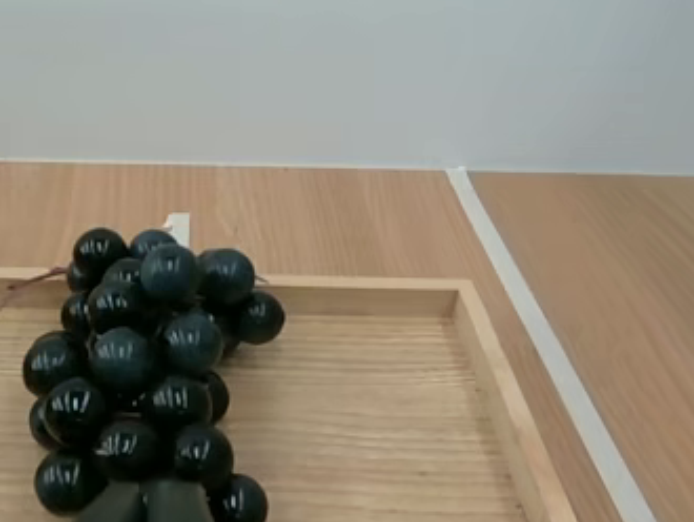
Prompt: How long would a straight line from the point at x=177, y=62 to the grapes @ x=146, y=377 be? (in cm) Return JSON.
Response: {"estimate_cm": 25.2}

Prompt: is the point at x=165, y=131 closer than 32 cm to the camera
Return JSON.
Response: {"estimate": false}

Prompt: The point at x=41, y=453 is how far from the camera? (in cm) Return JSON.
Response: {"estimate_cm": 26.9}

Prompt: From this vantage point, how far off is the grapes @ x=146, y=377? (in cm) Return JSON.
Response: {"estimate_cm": 24.8}

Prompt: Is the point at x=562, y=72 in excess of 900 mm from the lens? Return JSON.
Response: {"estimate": false}

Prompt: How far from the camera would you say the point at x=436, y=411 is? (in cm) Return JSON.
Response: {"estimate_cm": 31.4}

